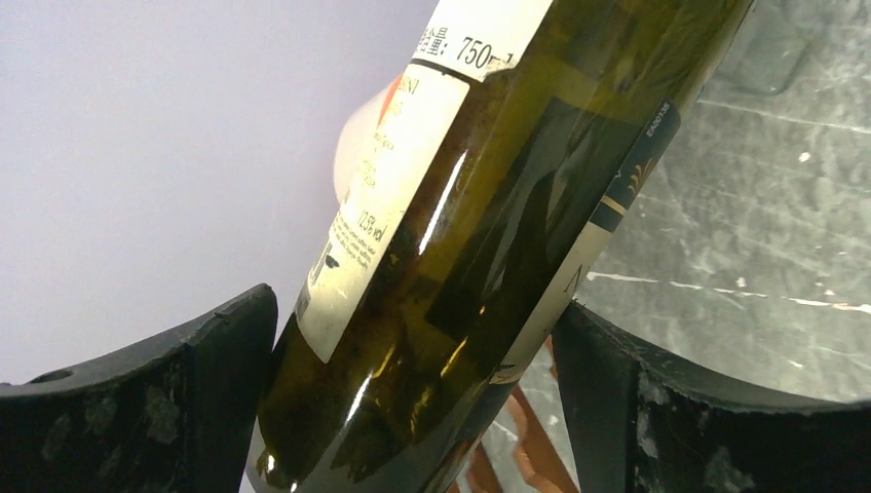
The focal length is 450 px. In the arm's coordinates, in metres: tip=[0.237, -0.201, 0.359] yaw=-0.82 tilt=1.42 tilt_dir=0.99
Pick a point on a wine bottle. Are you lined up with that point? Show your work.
Wine bottle: at (545, 87)
Going straight down, the gripper lands at: (828, 377)
Offset right in the image ≈ 0.078 m (as if seen from straight overhead; perspective puts the point's pixel left of the landing spot)
Offset up in the image ≈ 0.025 m
Image right, in the arm's axes = (cos(yaw), sin(yaw)) = (cos(-0.82), sin(-0.82)) = (0.682, -0.731)
Image up, in the arm's axes = (-sin(yaw), cos(yaw)) = (0.731, 0.682)
Move = offset right × image right + offset up × image up = 0.078 × (0.682, -0.731) + 0.025 × (0.731, 0.682) = (0.071, -0.040) m
Goal = tip + move = (0.237, -0.201) + (0.071, -0.040) = (0.308, -0.241) m
Distance to move = √(0.071² + (-0.040)²) = 0.081 m
Lined up (within 0.02 m)? 0.081 ≥ 0.02, so no
